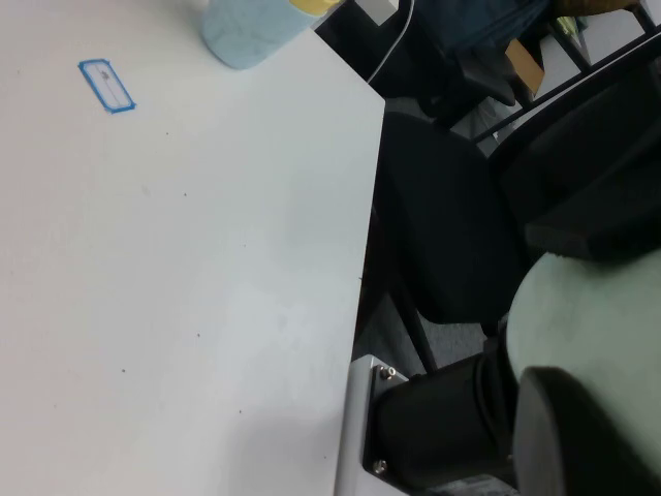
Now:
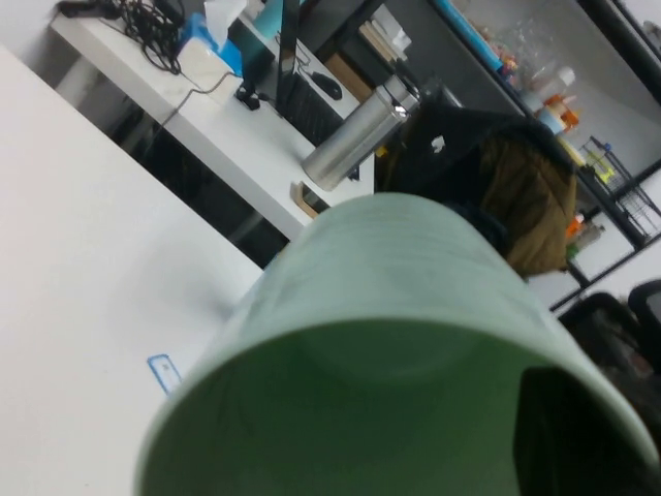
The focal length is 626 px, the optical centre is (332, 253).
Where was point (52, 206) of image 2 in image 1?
out of view
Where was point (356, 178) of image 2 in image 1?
out of view
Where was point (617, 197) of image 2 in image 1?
out of view
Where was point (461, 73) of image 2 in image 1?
out of view
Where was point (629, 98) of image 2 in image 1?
out of view
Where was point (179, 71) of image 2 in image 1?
out of view
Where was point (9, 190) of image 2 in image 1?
out of view
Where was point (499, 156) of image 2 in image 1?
out of view
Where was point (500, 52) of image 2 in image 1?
out of view
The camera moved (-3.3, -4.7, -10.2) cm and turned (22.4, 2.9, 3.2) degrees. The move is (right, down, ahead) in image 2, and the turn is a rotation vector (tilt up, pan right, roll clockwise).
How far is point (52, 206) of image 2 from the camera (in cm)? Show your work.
In image 1: out of view, so can't triangulate
Depth by eye ≈ 59.0 cm
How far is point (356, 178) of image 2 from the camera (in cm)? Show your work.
In image 1: out of view, so can't triangulate
Depth by eye ≈ 136.7 cm
